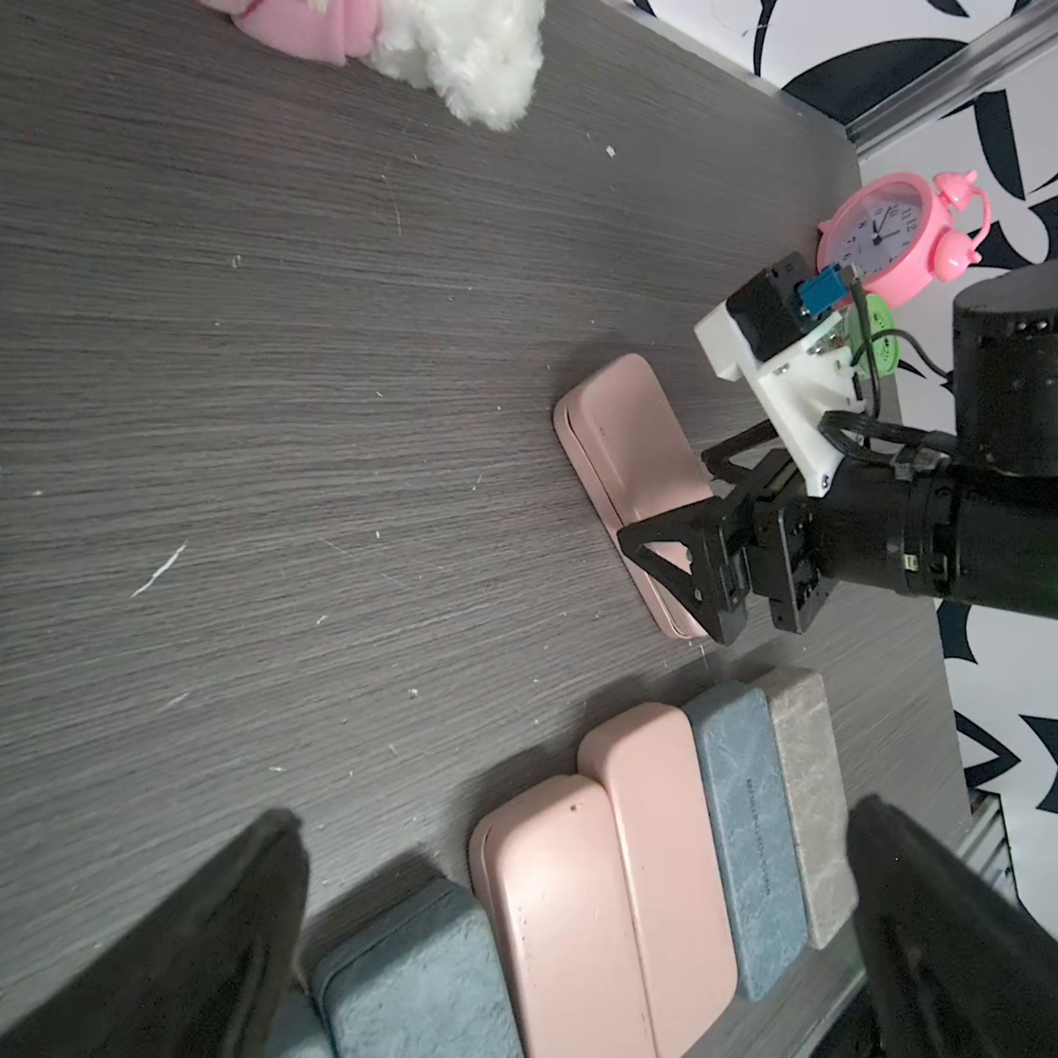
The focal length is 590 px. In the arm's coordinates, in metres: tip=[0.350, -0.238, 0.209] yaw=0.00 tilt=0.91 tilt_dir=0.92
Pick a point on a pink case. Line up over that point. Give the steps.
Pink case: pixel (638, 751)
Where the gripper would land: (282, 725)
Gap right in the image: about 0.172 m
Gap up in the image: about -0.022 m
Image right, in the arm's axes = (cos(yaw), sin(yaw)) = (cos(0.00), sin(0.00)) = (1.000, 0.000)
Image up, in the arm's axes = (-sin(yaw), cos(yaw)) = (0.000, 1.000)
Move = gap right * image right + gap up * image up = 0.172 * (1.000, 0.000) + (-0.022) * (0.000, 1.000) = (0.172, -0.022) m
Target = tip + move = (0.350, -0.238) + (0.172, -0.022) = (0.522, -0.260) m
Length of the move = sqrt(0.172^2 + (-0.022)^2) = 0.173 m
Lined up before the move (within 0.02 m)? 0.173 >= 0.02, so no
